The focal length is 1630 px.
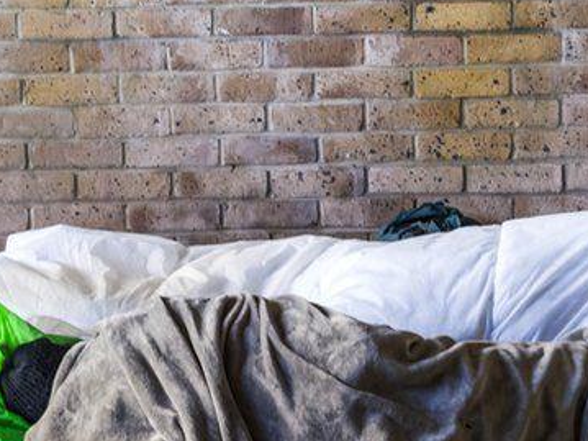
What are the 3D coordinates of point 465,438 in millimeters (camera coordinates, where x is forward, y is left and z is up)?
(2737, -290, -367)

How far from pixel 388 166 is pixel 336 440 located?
58.4 inches

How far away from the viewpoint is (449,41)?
13.2ft

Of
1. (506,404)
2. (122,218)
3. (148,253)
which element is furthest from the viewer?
(122,218)

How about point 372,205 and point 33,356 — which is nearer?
point 33,356

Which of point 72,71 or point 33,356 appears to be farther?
point 72,71

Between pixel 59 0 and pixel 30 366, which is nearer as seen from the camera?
pixel 30 366

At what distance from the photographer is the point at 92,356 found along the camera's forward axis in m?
2.88

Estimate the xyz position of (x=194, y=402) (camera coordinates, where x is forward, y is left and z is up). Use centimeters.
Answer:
(274, 17, -31)

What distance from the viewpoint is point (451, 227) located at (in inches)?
146

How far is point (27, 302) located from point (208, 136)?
99 centimetres

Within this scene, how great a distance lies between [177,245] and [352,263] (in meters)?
0.50

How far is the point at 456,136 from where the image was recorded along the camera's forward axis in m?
4.07

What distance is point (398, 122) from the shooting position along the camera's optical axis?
408 centimetres

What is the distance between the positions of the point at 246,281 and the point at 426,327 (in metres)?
0.47

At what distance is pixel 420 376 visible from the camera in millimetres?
2769

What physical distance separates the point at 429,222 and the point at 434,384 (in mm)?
1003

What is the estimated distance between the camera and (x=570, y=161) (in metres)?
4.06

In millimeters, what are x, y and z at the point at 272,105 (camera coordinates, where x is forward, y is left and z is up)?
(4097, 53, 285)

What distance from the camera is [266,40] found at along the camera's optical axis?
13.4ft

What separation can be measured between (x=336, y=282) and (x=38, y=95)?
4.01 feet

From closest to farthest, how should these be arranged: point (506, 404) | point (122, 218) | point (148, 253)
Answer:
point (506, 404) → point (148, 253) → point (122, 218)

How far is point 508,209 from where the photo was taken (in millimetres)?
4091
